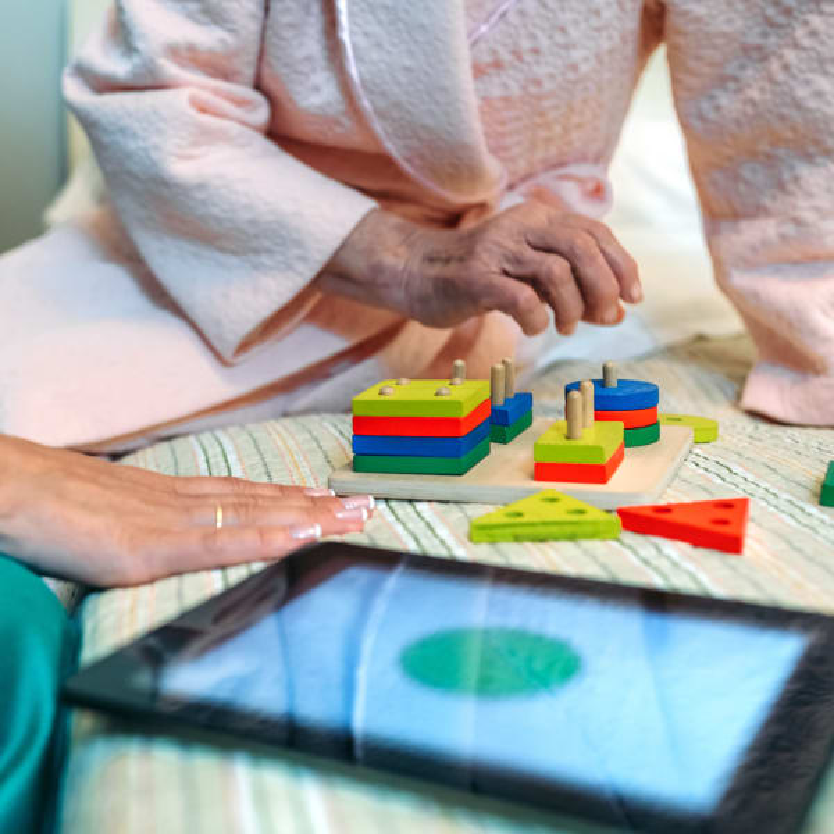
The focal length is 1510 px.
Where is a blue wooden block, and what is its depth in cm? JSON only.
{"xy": [421, 444], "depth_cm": 64.9}
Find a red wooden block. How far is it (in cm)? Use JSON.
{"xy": [423, 424], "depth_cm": 64.5}
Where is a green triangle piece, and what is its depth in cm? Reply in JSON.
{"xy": [545, 520], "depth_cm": 58.8}
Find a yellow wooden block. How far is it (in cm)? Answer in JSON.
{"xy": [420, 398], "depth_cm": 64.3}
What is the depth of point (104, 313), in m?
0.819
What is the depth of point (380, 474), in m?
0.657
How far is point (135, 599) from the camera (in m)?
0.559
